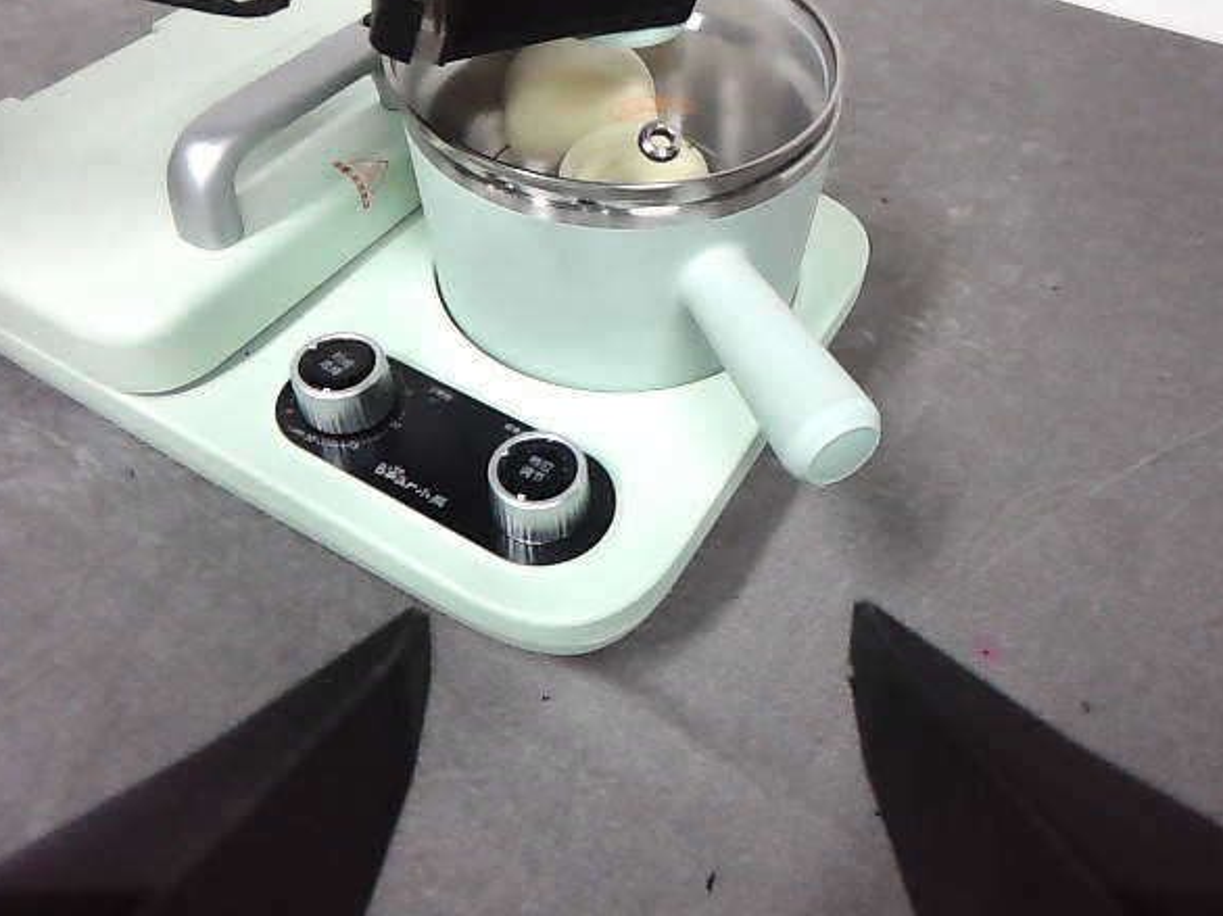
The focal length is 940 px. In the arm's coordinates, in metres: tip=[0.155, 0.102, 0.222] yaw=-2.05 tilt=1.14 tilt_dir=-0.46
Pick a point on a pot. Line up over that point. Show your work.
Pot: pixel (591, 284)
Where the gripper would land: below the image
Gap right in the image ≈ -0.020 m
Gap up in the image ≈ 0.184 m
Image right, in the arm's axes = (cos(yaw), sin(yaw)) = (cos(-2.05), sin(-2.05)) = (-0.461, -0.887)
Image up, in the arm's axes = (-sin(yaw), cos(yaw)) = (0.887, -0.461)
Move = gap right × image right + gap up × image up = -0.020 × (-0.461, -0.887) + 0.184 × (0.887, -0.461) = (0.172, -0.067) m
Target = tip + move = (0.155, 0.102) + (0.172, -0.067) = (0.327, 0.035) m
Distance to move = √(0.172² + (-0.067)²) = 0.185 m
Lined up before moving (within 0.02 m)? 0.185 ≥ 0.02, so no
